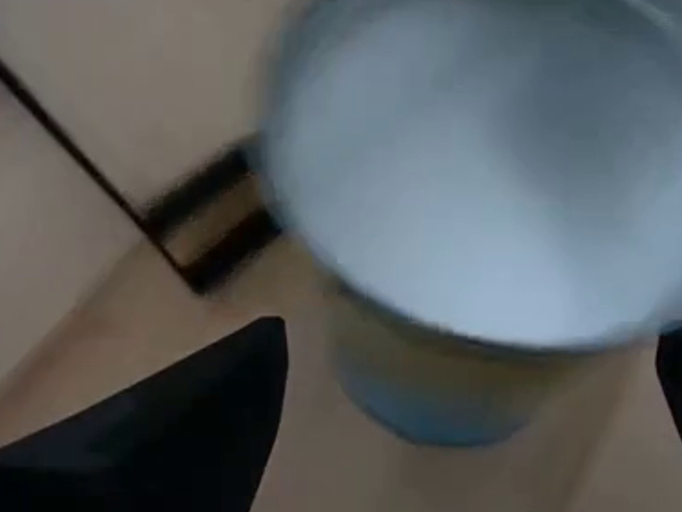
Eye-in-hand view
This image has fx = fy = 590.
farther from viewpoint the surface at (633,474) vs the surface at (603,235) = the surface at (633,474)
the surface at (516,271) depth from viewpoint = 7.3 cm
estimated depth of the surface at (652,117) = 8.0 cm
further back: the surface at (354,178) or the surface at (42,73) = the surface at (42,73)
